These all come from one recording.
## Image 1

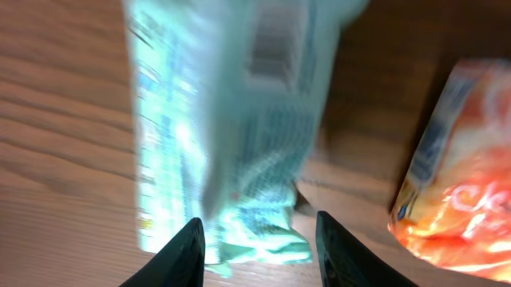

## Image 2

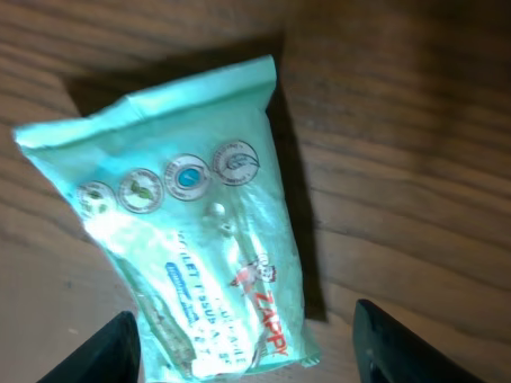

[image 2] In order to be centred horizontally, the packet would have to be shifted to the right.
